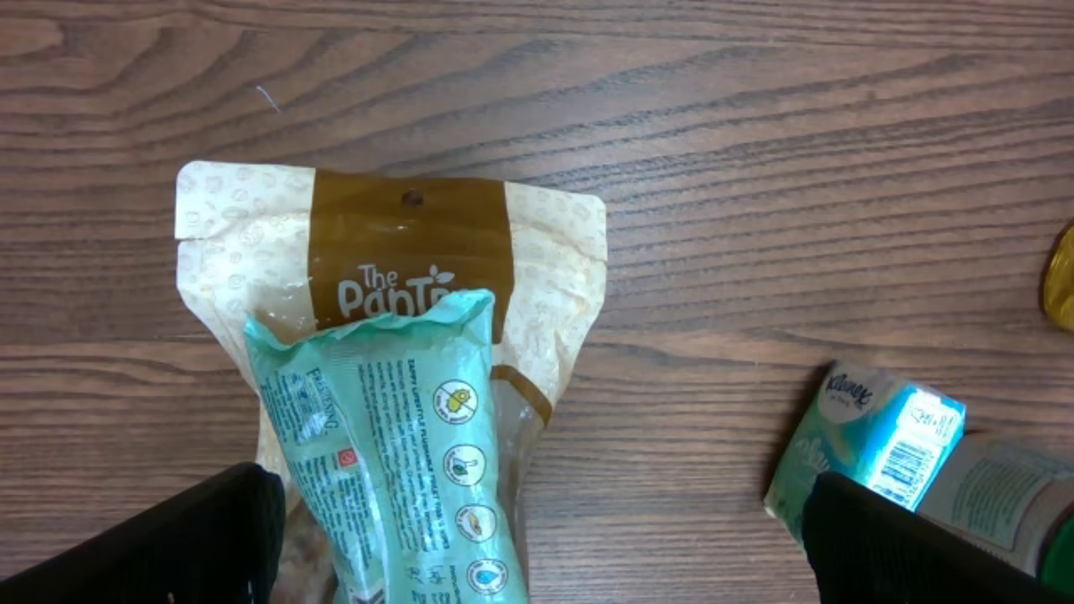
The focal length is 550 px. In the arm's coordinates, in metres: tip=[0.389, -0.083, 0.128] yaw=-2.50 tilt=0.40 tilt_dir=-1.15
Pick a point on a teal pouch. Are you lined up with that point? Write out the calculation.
Teal pouch: pixel (405, 470)
Where the gripper would land: (510, 378)
Gap right in the image ≈ -0.033 m
Gap up in the image ≈ -0.020 m
Image right, in the arm's axes = (cos(yaw), sin(yaw)) = (cos(-2.50), sin(-2.50)) = (-0.801, -0.598)
Image up, in the arm's axes = (-sin(yaw), cos(yaw)) = (0.598, -0.801)
Move = gap right × image right + gap up × image up = -0.033 × (-0.801, -0.598) + (-0.020) × (0.598, -0.801) = (0.014, 0.036) m
Target = tip + move = (0.389, -0.083) + (0.014, 0.036) = (0.403, -0.047) m
Distance to move = √(0.014² + 0.036²) = 0.039 m
Lined up (within 0.02 m)? 0.039 ≥ 0.02, so no
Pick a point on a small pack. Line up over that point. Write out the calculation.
Small pack: pixel (839, 440)
Where the gripper would land: (510, 378)
Gap right in the image ≈ 0.126 m
Gap up in the image ≈ -0.025 m
Image right, in the arm's axes = (cos(yaw), sin(yaw)) = (cos(-2.50), sin(-2.50)) = (-0.801, -0.598)
Image up, in the arm's axes = (-sin(yaw), cos(yaw)) = (0.598, -0.801)
Move = gap right × image right + gap up × image up = 0.126 × (-0.801, -0.598) + (-0.025) × (0.598, -0.801) = (-0.116, -0.055) m
Target = tip + move = (0.389, -0.083) + (-0.116, -0.055) = (0.273, -0.138) m
Distance to move = √((-0.116)² + (-0.055)²) = 0.128 m
Lined up already (within 0.02 m)? 0.128 ≥ 0.02, so no
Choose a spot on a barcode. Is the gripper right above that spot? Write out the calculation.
Barcode: pixel (922, 452)
Where the gripper would land: (510, 378)
Gap right in the image ≈ 0.143 m
Gap up in the image ≈ -0.024 m
Image right, in the arm's axes = (cos(yaw), sin(yaw)) = (cos(-2.50), sin(-2.50)) = (-0.801, -0.598)
Image up, in the arm's axes = (-sin(yaw), cos(yaw)) = (0.598, -0.801)
Move = gap right × image right + gap up × image up = 0.143 × (-0.801, -0.598) + (-0.024) × (0.598, -0.801) = (-0.129, -0.066) m
Target = tip + move = (0.389, -0.083) + (-0.129, -0.066) = (0.260, -0.149) m
Distance to move = √((-0.129)² + (-0.066)²) = 0.145 m
Lined up (within 0.02 m)? 0.145 ≥ 0.02, so no
